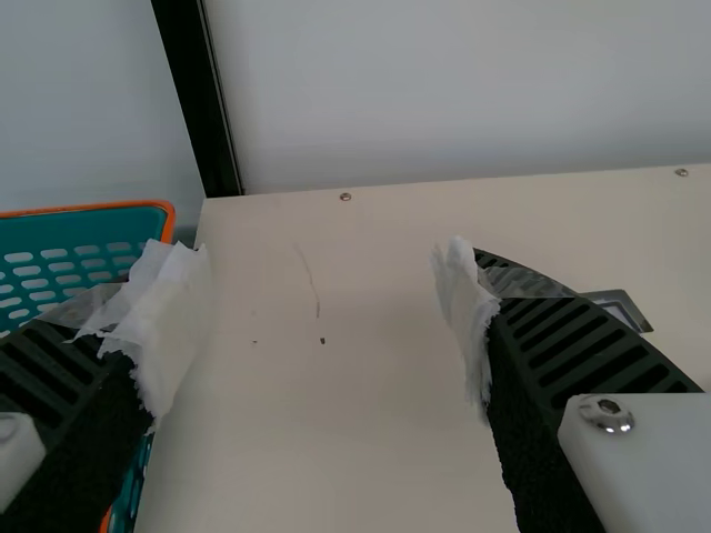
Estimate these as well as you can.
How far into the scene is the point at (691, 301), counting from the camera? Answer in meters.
~0.412 meters

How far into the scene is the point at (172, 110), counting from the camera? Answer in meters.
~0.498 meters

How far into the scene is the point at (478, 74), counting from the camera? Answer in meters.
~0.507 meters

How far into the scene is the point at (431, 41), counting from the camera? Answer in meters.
~0.476 meters

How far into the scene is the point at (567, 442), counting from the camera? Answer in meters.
~0.067 meters

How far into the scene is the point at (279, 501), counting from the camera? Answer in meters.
~0.291 meters

